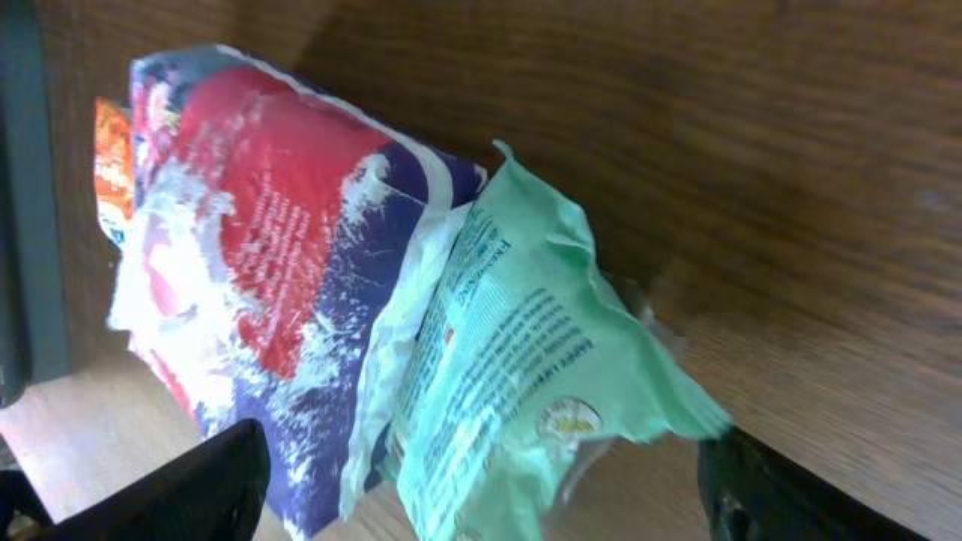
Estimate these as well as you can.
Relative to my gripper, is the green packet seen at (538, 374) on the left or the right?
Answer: Right.
